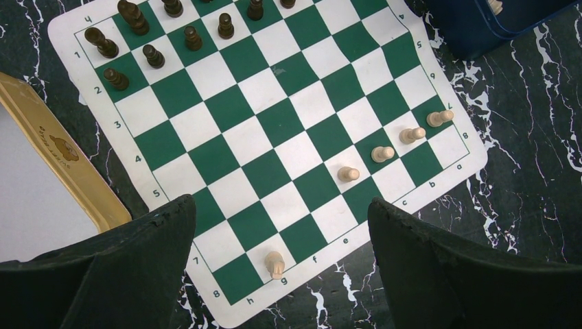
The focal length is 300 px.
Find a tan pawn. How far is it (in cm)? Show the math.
Position in the image: (437, 118)
Edges: (427, 121), (453, 116)
Size in pixels = sqrt((453 - 427)**2 + (121 - 116)**2) = 26 px
Physical size ~ 2.5 cm
Depth = focal length * physical size / size in pixels = 300 * 2.5 / 26 = 28.8 cm
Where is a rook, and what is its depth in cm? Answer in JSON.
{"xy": [108, 48], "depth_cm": 26.8}
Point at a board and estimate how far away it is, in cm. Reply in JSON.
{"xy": [235, 127], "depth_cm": 28.9}
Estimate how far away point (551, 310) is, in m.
0.051
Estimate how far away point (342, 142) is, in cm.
30.3
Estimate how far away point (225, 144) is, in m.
0.287
